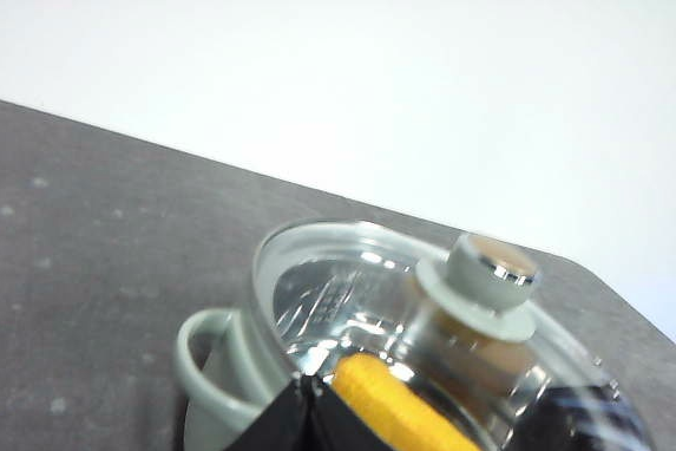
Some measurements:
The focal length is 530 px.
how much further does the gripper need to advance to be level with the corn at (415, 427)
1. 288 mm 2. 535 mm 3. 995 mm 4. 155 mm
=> 4
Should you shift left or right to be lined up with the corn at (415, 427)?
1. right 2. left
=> 1
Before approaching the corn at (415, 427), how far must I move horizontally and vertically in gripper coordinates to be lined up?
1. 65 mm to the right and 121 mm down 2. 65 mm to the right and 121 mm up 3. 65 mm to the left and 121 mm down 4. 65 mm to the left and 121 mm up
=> 1
